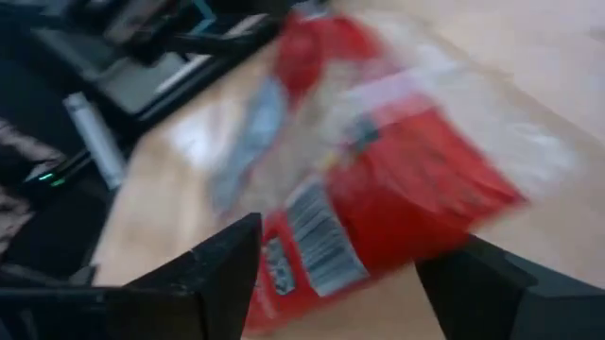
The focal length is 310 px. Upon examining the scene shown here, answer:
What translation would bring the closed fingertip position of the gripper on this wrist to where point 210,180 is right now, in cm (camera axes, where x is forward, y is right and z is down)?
(18.8, -10.2, -0.9)

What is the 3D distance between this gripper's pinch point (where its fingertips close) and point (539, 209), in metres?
0.097

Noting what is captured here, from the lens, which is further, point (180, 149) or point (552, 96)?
point (180, 149)

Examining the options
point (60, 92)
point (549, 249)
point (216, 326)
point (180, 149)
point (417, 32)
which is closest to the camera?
point (216, 326)

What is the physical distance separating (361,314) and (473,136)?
0.115 m

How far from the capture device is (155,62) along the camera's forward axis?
20.5 centimetres

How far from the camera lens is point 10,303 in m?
0.034

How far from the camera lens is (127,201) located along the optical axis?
1.234 feet

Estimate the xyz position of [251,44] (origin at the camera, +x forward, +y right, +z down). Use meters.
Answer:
(0.437, -0.075, -0.182)

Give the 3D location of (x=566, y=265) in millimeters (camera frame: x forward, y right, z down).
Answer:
(118, 102, 37)

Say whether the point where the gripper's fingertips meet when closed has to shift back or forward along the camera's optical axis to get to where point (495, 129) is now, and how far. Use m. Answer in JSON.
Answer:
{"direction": "forward", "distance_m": 0.058}

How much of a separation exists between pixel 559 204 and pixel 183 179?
12.28 inches

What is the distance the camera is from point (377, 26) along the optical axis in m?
0.295

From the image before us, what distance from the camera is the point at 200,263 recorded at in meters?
0.067

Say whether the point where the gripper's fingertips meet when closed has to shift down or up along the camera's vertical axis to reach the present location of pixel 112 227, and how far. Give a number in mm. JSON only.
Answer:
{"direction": "down", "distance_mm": 47}

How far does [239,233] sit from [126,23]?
0.169 meters

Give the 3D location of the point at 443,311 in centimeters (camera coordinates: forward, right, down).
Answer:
(8.3, 3.8, 3.9)

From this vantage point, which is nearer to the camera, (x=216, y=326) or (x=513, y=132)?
(x=216, y=326)

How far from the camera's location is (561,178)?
0.136 meters

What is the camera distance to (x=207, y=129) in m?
0.370

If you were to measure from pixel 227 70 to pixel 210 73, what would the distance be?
1.05 inches

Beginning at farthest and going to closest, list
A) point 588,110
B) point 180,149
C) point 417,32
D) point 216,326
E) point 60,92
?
point 60,92, point 180,149, point 417,32, point 588,110, point 216,326

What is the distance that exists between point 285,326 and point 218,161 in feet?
0.620

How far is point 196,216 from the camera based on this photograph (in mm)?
275

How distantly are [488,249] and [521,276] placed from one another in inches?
0.51

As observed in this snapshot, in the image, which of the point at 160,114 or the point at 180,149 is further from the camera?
the point at 160,114

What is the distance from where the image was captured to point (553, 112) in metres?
0.155
